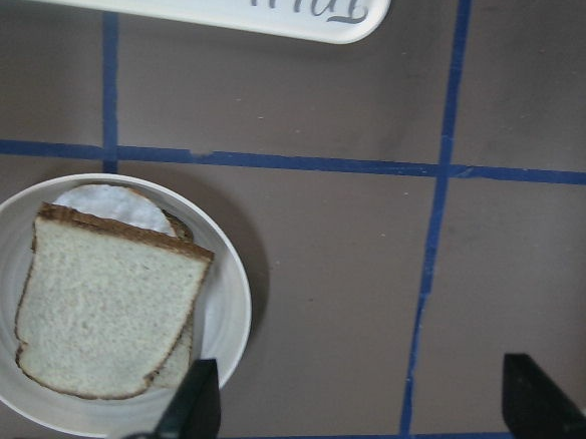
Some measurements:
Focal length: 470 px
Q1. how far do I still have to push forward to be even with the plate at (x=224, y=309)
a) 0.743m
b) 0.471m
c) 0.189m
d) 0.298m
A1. c

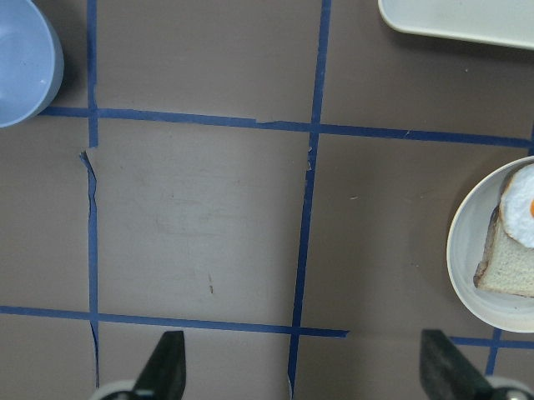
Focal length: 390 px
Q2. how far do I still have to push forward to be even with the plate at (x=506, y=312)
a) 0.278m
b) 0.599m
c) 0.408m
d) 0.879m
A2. a

